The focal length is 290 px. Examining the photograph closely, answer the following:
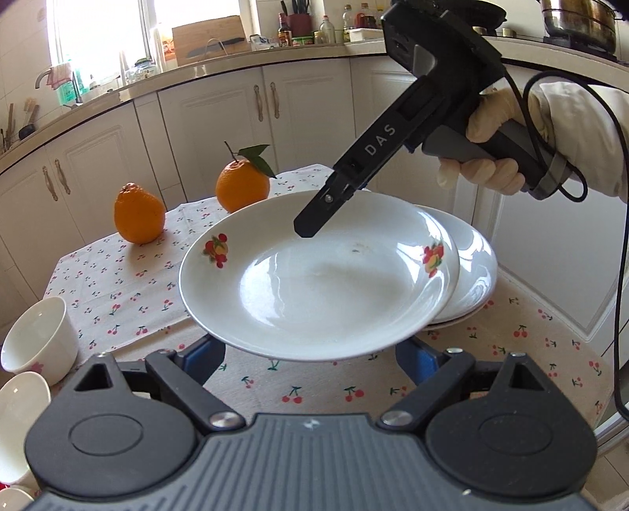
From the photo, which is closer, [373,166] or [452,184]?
[373,166]

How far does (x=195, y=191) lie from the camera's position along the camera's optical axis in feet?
3.332

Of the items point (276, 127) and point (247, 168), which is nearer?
point (247, 168)

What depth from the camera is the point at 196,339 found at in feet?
0.810

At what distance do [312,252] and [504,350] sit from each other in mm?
178

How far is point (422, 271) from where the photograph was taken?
175mm

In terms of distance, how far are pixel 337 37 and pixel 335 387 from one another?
1.446 metres

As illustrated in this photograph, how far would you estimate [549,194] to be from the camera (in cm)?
16.5

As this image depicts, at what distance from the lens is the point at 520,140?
0.159 m

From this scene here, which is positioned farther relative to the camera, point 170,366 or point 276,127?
point 276,127

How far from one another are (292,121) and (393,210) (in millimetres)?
981

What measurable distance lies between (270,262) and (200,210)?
0.306m

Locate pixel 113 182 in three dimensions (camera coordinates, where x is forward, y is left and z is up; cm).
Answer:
(83.8, 70.4, 28.9)

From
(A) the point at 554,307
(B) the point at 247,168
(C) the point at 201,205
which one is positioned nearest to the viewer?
(B) the point at 247,168

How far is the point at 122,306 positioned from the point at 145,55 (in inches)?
53.70

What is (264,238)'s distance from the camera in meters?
0.225

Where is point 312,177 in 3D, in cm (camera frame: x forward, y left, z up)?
(51.7, -0.1, 15.7)

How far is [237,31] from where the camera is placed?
1.066m

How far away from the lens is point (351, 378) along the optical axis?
0.665ft

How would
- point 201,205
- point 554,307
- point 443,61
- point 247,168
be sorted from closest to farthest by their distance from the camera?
point 443,61 → point 247,168 → point 201,205 → point 554,307

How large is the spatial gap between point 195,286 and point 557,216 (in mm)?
774

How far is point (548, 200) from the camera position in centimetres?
53.3

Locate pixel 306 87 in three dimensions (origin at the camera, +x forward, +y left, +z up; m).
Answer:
(0.981, 0.020, 0.679)
